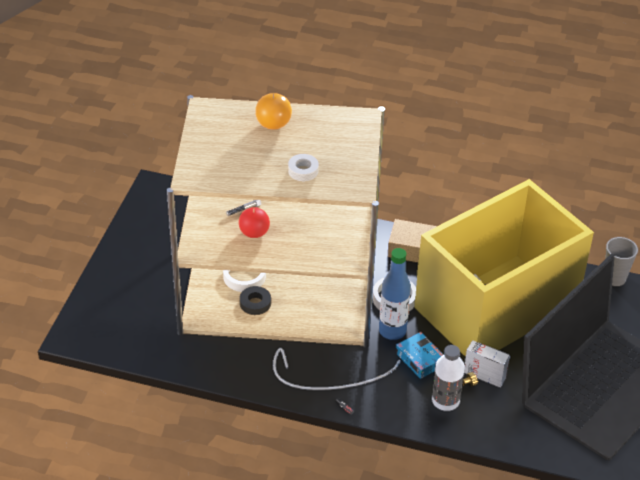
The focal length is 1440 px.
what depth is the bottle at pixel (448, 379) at 2.86 m
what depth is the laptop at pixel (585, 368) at 3.00 m
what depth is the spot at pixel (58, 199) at 4.37 m
